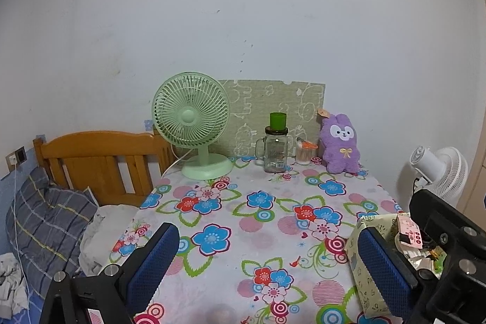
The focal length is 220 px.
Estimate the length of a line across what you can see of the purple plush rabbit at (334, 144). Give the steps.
True size ≈ 12.7 cm
Opposite edges: (321, 146), (357, 143)
Apparent size = √((357 - 321)² + (146 - 143)²) = 36 px
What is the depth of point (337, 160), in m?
0.69
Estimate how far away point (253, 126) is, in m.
0.78
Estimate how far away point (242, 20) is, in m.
0.62
